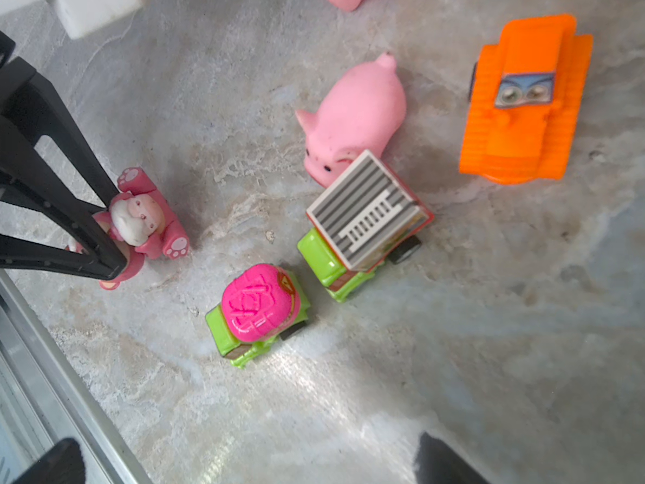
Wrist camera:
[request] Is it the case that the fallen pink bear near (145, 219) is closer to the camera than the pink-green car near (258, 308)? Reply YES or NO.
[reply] NO
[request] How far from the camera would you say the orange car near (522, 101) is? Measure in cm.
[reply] About 12.1cm.
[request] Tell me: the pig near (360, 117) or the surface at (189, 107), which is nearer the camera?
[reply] I'd say the pig near (360, 117).
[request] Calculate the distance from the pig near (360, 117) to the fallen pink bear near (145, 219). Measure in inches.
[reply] Looks like 4.1in.
